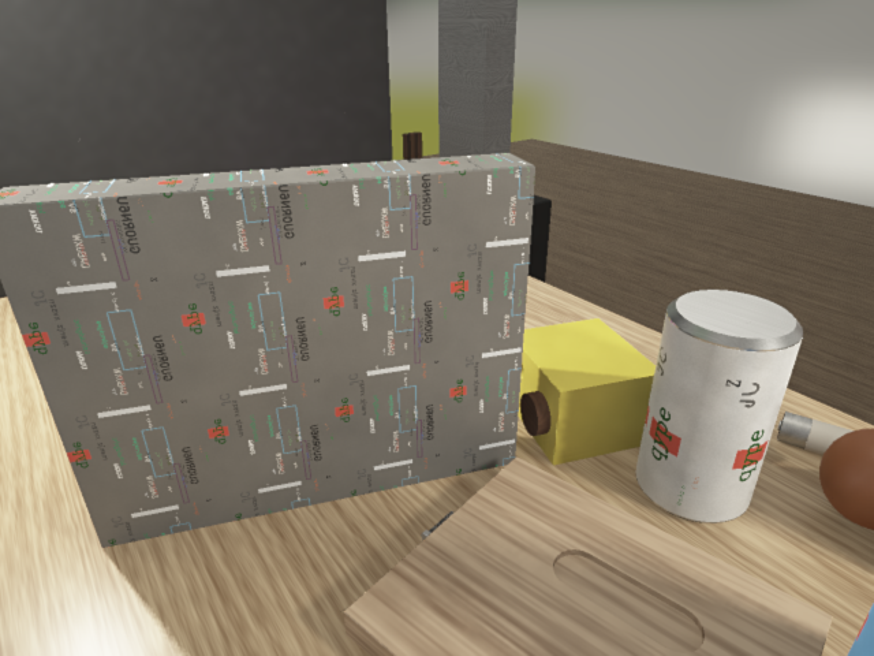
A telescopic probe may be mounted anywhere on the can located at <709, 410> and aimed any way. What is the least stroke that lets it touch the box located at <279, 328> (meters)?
0.076 m.

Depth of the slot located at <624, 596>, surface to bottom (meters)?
0.004 m.

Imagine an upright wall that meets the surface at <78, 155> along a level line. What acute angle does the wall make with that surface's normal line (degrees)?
90°.

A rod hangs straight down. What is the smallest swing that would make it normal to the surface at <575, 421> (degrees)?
90°.

